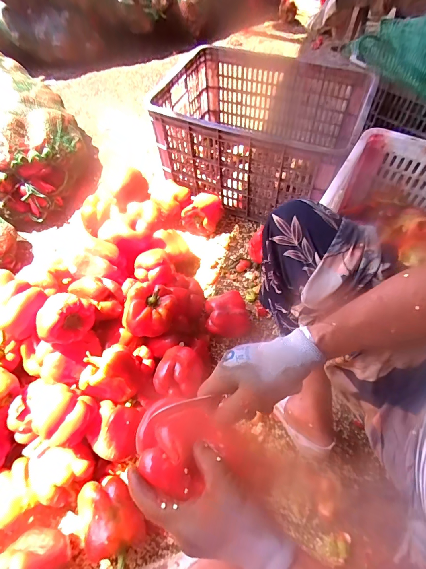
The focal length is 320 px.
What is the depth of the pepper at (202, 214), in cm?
90.6
